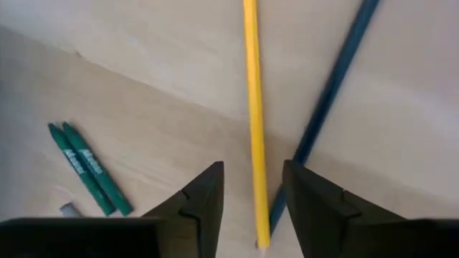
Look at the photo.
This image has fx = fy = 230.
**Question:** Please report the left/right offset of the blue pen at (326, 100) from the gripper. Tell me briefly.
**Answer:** Should be 4.0cm to the right.

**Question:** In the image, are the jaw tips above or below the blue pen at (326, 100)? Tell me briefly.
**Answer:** The jaw tips appear below the blue pen at (326, 100) in the image.

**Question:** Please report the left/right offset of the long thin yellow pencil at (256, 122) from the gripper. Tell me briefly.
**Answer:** Should be 0.4cm to the right.

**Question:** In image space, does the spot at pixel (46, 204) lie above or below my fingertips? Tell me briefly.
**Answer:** In the frame, the spot at pixel (46, 204) is below the fingertips.

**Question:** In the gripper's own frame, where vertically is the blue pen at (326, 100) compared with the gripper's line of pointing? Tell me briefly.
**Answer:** Looks like 2.7cm up.

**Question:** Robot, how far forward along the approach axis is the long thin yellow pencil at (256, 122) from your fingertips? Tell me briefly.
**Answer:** The long thin yellow pencil at (256, 122) is 2.6cm ahead.

